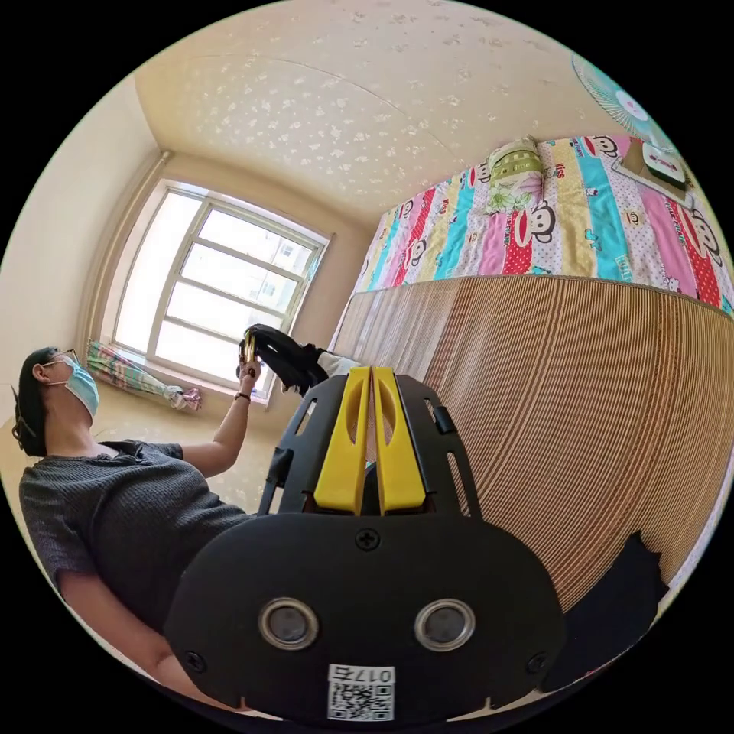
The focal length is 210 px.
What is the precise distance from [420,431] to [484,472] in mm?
485

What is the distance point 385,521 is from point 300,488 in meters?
0.029

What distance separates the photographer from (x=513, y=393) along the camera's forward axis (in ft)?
1.390

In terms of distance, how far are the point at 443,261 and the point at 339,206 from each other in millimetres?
1346

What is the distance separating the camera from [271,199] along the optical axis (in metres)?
1.342

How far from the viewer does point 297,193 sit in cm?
139.9

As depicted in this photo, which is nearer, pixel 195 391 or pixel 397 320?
pixel 397 320

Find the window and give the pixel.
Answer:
(222, 290)

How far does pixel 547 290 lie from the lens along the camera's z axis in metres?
0.382

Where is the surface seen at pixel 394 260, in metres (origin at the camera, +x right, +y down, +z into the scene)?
(0.148, -0.637, 1.080)

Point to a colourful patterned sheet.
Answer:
(581, 222)

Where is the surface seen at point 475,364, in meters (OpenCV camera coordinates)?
(0.289, -0.031, 0.536)

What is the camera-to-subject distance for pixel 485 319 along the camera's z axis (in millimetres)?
536

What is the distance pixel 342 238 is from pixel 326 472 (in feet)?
6.757

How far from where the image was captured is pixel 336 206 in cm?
150.3

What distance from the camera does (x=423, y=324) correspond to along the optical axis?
75.9 centimetres

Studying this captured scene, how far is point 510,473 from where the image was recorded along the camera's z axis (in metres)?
0.380

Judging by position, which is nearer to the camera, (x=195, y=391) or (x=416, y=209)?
(x=416, y=209)

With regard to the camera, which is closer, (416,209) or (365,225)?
(416,209)
